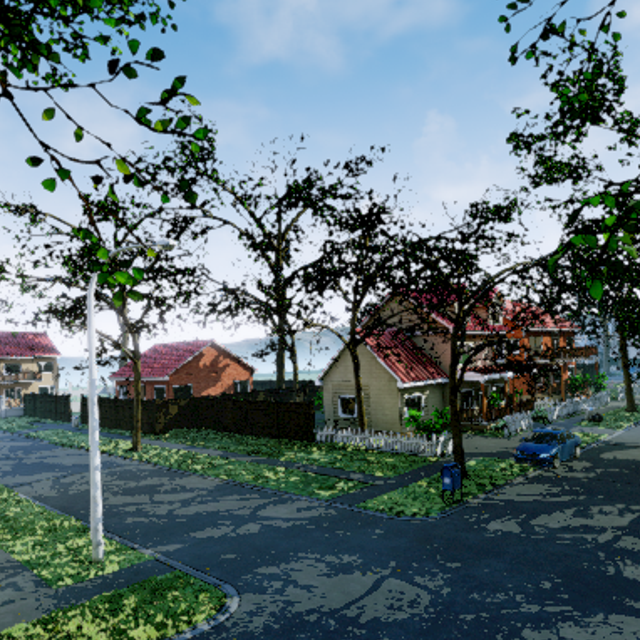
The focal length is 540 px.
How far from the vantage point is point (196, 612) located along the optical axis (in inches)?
441

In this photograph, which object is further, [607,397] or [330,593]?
[607,397]

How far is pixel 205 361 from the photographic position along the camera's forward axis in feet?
166

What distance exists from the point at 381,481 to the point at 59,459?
19059mm

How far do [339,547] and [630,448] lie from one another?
65.6 feet

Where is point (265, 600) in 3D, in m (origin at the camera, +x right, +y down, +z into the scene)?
(-1.25, 6.29, 11.73)

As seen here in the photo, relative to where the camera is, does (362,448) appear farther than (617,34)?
Yes

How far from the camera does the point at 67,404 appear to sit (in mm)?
47142

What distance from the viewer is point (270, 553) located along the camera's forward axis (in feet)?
47.7

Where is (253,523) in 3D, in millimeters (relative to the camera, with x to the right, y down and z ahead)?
(-2209, 6689, 17217)

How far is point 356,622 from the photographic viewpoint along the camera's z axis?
10.7 metres

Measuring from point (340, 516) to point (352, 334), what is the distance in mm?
14017

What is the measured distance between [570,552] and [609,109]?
1344cm

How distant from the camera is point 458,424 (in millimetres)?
22297

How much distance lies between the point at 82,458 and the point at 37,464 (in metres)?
2.44

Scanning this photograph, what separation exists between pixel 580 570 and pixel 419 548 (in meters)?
3.87

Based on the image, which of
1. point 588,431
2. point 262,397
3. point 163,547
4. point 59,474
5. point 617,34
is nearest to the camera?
point 617,34

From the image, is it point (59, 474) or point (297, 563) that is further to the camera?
point (59, 474)

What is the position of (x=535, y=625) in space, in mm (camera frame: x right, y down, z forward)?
(4138, 5961, 10517)

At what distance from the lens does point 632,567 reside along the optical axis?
1323 centimetres

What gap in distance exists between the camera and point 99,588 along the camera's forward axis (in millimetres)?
12391

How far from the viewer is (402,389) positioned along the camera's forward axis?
105ft

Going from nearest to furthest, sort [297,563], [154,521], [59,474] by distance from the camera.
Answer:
[297,563] → [154,521] → [59,474]
